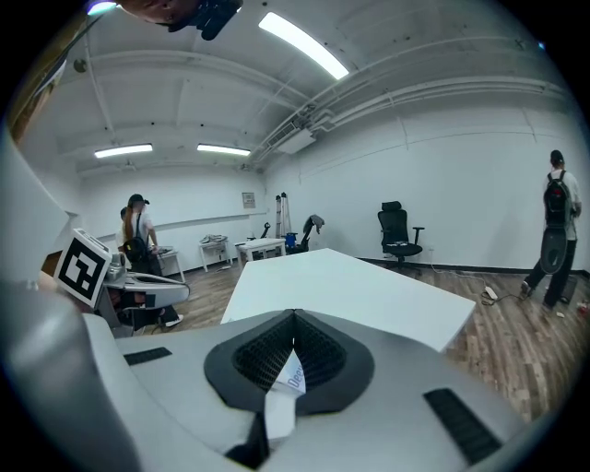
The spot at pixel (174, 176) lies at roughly 115.1 inches from the camera.
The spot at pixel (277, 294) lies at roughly 18.6 inches from the camera.
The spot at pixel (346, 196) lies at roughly 111.3 inches from the camera.
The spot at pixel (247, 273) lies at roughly 27.9 inches from the camera.
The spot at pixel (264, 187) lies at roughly 194.4 inches from the camera.
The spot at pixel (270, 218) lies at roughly 197.7 inches from the camera.
